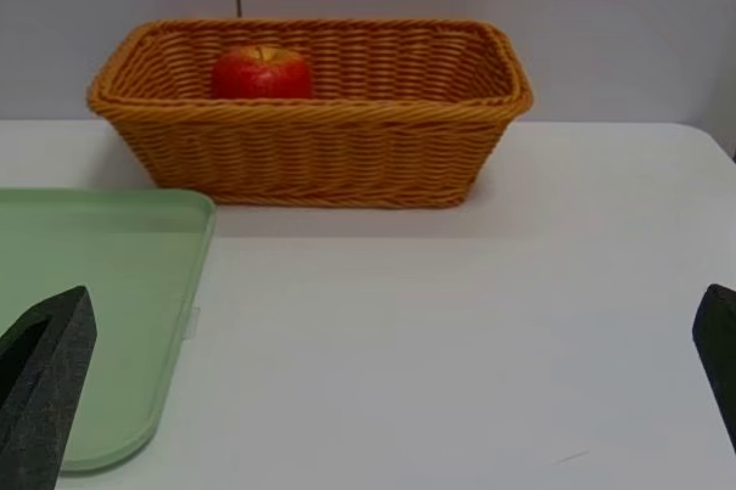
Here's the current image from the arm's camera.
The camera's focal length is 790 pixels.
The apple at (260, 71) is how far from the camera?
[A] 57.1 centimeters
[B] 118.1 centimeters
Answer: A
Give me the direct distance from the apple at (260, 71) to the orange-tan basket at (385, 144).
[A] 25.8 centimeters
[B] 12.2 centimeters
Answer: B
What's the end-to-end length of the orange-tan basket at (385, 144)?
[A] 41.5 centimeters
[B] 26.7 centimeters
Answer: B
